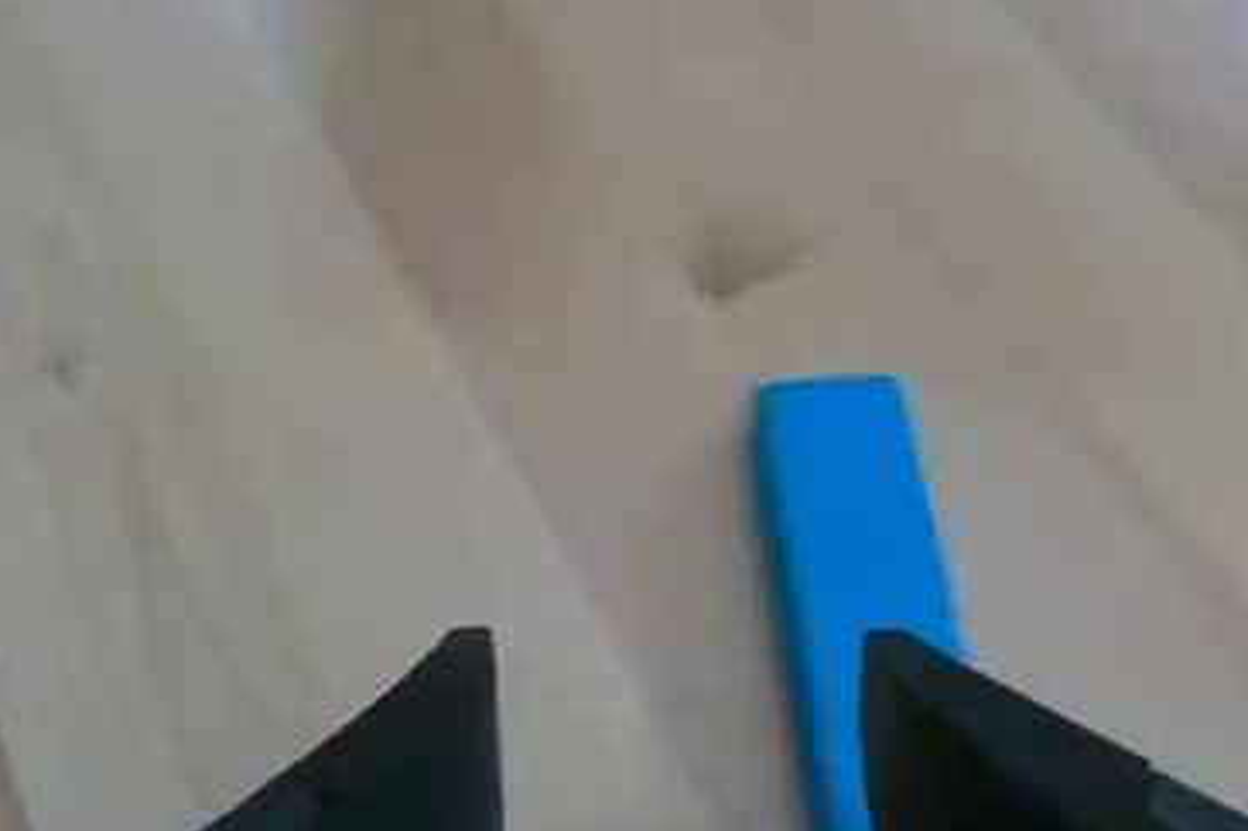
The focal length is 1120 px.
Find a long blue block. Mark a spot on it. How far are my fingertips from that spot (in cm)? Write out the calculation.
Where the fingertips would meet: at (701, 683), depth ≈ 10.9 cm
Long blue block: at (849, 524), depth ≈ 17.8 cm
Ahead = object depth - fingertip depth = 17.8 - 10.9 = 6.9 cm
Right of the fingertips ≈ 3.0 cm
Down from the fingertips ≈ -1.4 cm
Distance = √(ahead² + right² + down²) = √(6.9² + 3.0² + (-1.4)²) = 7.7 cm
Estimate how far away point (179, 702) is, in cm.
17.9
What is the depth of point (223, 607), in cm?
18.5
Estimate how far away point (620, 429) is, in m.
0.196
